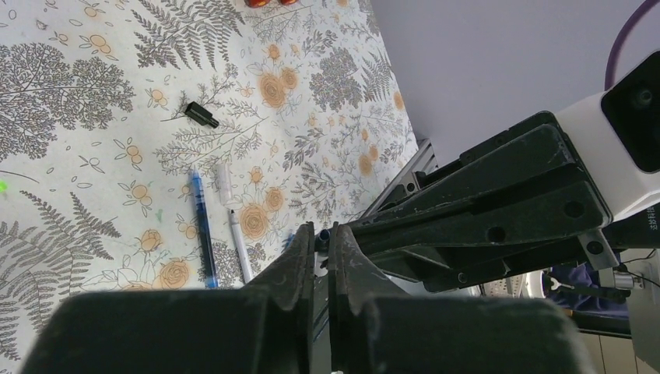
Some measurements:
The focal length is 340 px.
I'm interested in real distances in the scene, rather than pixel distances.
(1) How far from the spot at [469, 42] is the spot at [605, 149]? No need to be exact.
Solution: 24 inches
(2) What's the depth of the spot at [469, 42] in this frame? No need to be exact.
Solution: 27 inches
(3) Depth check: is the spot at [436, 270] in front of the spot at [430, 344] from the camera's point of view? Return a boolean.
Solution: false
